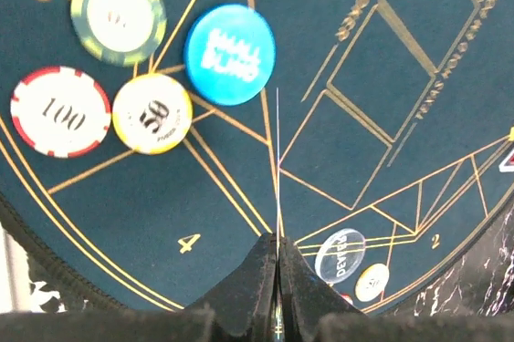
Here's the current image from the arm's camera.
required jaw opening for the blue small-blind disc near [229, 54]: 5 centimetres
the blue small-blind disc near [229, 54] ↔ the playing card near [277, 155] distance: 7 centimetres
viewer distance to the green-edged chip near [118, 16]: 17 centimetres
